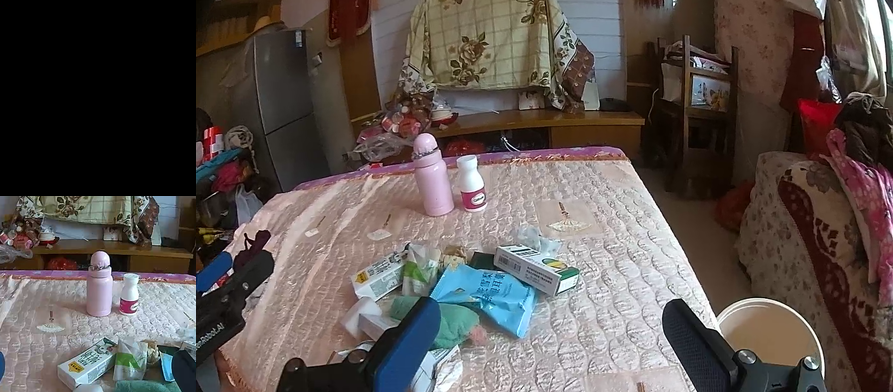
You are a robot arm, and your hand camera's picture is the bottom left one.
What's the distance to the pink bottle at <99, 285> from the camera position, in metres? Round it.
Roughly 0.49 m
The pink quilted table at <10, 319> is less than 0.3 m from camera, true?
No
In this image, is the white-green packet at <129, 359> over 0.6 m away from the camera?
No
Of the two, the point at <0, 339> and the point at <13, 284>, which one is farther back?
The point at <13, 284>
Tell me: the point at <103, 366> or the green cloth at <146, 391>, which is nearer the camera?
The green cloth at <146, 391>
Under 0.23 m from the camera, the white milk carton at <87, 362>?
No
